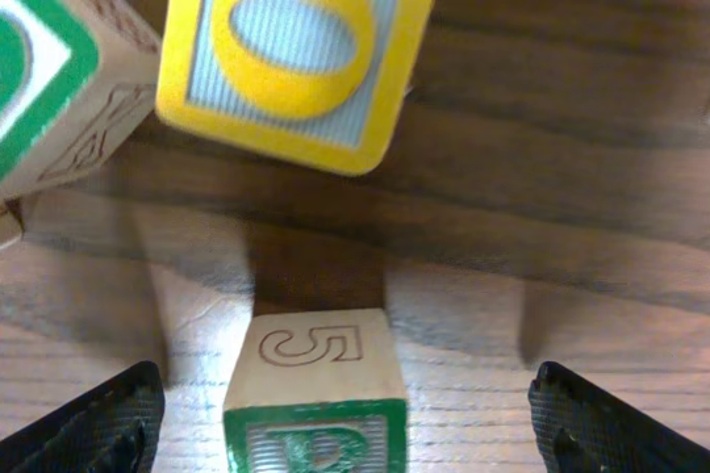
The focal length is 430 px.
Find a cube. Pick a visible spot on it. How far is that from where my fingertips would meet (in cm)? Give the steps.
Where the fingertips would meet: at (339, 388), depth ≈ 9.5 cm
Cube: at (316, 405), depth ≈ 6.7 cm
Ahead = object depth - fingertip depth = 6.7 - 9.5 = -2.8 cm
Right of the fingertips ≈ -0.3 cm
Down from the fingertips ≈ -0.7 cm
Total distance = √(ahead² + right² + down²) = √((-2.8)² + (-0.3)² + (-0.7)²) = 2.9 cm
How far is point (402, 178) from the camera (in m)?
0.087
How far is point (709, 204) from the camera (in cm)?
9.1
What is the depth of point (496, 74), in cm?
8.1
